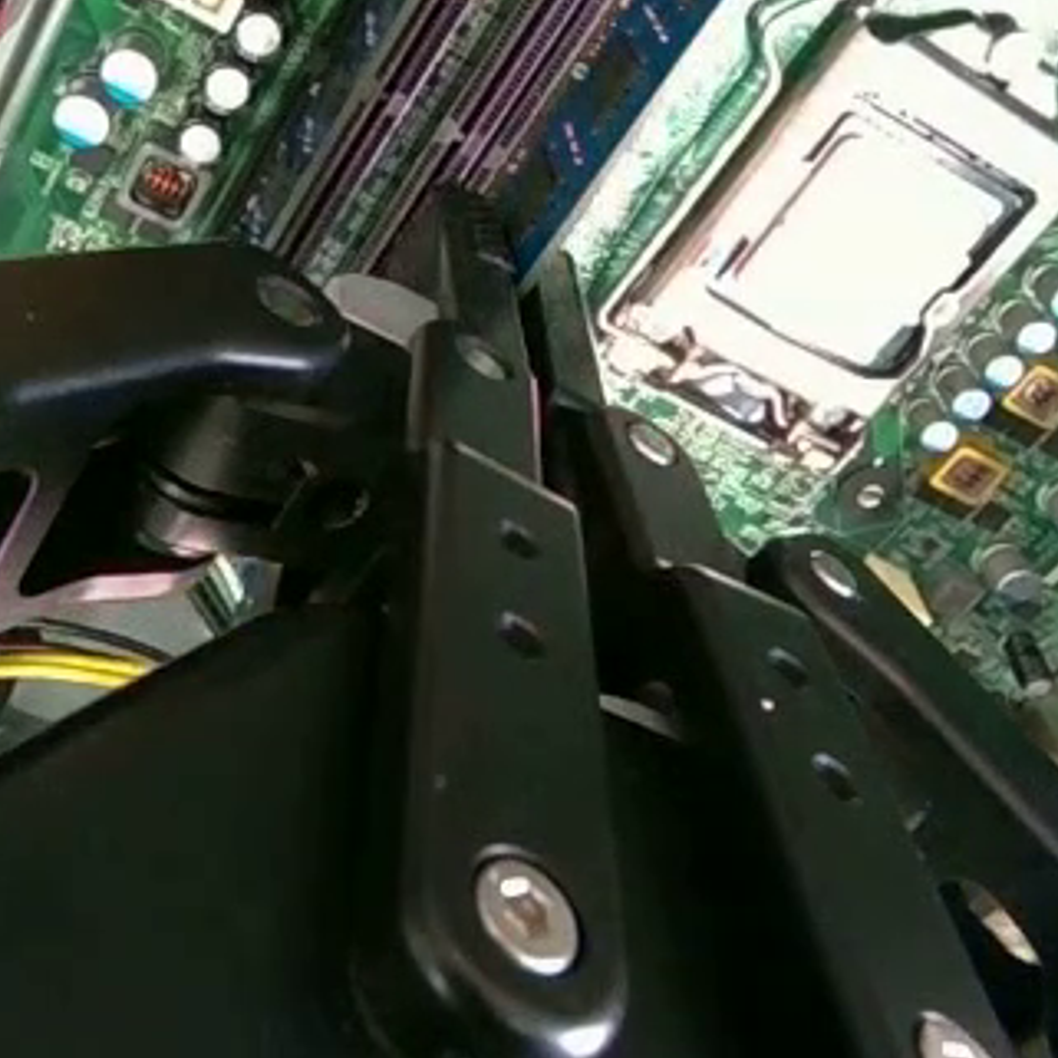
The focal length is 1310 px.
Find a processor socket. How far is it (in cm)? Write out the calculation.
Position in the image: (875, 199)
Opposite edges: (700, 403), (982, 81)
Apparent size = sqrt((982 - 700)^2 + (403 - 81)^2) = 428 px
True size: about 6.4 cm
Distance from the camera = focal length * true size / apparent size = 1310 * 6.4 / 428 = 19.6 cm
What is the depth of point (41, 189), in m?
0.20
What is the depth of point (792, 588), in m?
0.12
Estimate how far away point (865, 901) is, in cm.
7.7
